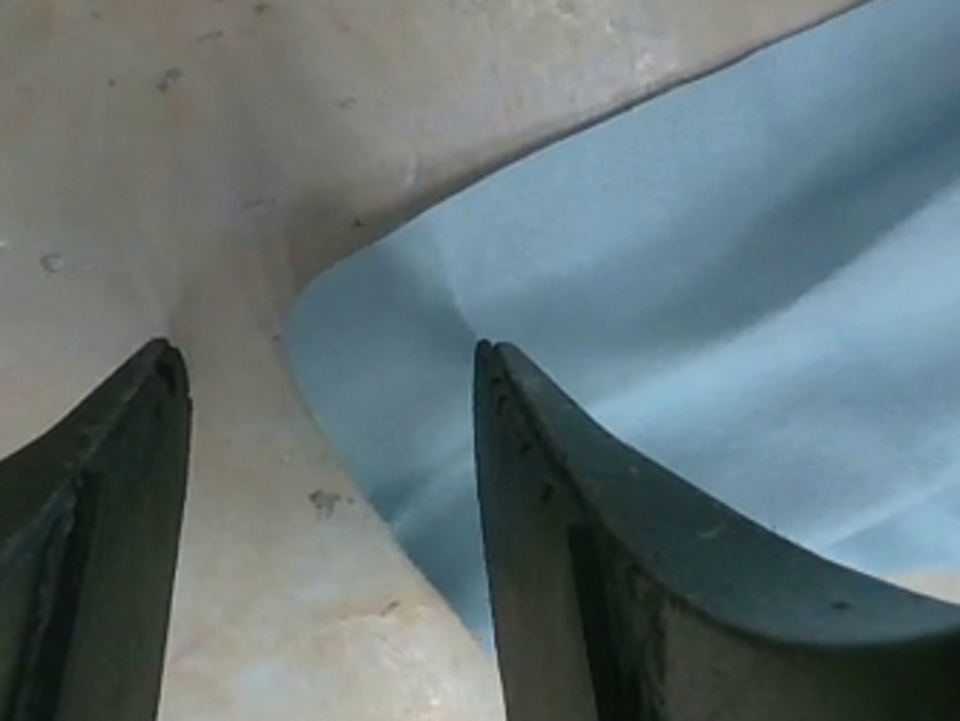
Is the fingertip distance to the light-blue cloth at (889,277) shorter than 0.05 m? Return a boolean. False
